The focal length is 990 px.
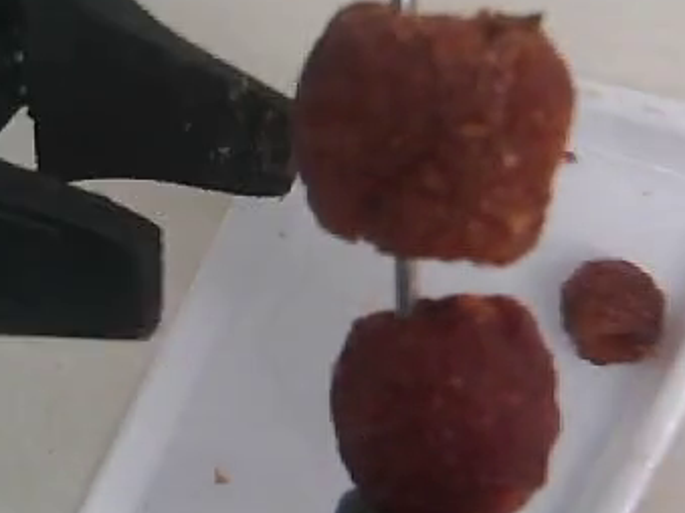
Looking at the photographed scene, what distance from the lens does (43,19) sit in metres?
0.210

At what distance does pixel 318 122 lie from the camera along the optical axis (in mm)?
98

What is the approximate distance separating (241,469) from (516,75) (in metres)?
0.244

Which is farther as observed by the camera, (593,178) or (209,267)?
(209,267)

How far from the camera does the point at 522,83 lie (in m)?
0.092

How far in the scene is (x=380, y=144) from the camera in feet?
0.309

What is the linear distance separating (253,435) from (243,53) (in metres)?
0.161

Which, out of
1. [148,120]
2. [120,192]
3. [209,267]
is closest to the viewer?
[148,120]

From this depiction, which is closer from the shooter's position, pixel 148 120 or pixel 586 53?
pixel 148 120

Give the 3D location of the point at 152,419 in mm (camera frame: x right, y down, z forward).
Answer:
(-66, 57, 352)

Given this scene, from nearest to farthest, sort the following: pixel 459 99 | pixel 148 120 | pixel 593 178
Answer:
pixel 459 99, pixel 148 120, pixel 593 178

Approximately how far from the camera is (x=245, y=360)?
332mm

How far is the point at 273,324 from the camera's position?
32.8 cm

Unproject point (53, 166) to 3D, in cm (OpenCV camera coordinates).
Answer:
(-6.5, -2.0, 22.9)

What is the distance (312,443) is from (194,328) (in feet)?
0.250

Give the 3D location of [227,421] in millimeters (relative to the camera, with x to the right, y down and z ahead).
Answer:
(-38, 54, 329)

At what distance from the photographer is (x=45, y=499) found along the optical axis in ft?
1.304

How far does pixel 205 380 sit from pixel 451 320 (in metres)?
0.254

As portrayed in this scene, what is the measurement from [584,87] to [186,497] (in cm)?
18.3

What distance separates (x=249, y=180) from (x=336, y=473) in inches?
4.04

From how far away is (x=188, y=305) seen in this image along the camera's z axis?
35.4 centimetres

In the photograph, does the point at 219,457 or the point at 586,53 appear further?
the point at 219,457

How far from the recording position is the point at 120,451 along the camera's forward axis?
35.5 cm
